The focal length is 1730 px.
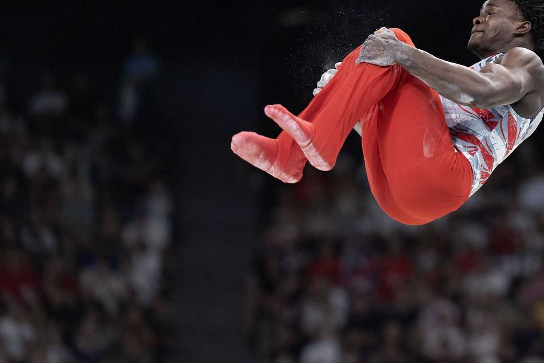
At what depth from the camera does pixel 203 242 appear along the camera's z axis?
22053mm

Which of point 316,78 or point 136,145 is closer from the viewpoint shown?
point 316,78

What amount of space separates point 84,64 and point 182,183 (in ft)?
8.79

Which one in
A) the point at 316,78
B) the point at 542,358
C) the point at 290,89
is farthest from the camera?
the point at 542,358

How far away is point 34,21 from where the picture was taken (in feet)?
79.8

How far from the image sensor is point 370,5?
9883 mm

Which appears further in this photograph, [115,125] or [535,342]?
[115,125]

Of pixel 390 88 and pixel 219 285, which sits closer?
pixel 390 88

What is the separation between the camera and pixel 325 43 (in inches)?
354

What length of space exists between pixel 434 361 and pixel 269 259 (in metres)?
3.51

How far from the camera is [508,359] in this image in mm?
17412

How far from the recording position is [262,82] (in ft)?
77.9

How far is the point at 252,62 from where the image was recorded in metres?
23.8

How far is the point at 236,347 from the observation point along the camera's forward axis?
20191 millimetres

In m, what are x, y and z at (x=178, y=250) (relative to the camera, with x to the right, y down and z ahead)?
(-1.18, 0.87, 21.90)

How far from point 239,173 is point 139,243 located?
2542mm

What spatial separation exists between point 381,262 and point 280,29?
4372 mm

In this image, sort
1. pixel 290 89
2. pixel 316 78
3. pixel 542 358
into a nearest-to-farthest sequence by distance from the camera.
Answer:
pixel 316 78 → pixel 290 89 → pixel 542 358

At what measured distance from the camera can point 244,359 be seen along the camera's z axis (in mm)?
19952

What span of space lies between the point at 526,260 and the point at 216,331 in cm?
386

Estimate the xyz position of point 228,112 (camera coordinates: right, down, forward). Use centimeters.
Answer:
(-59, -93, 2362)

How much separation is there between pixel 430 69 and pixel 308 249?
13.6 m

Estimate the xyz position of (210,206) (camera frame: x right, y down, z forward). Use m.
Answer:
(-0.79, 0.32, 22.59)
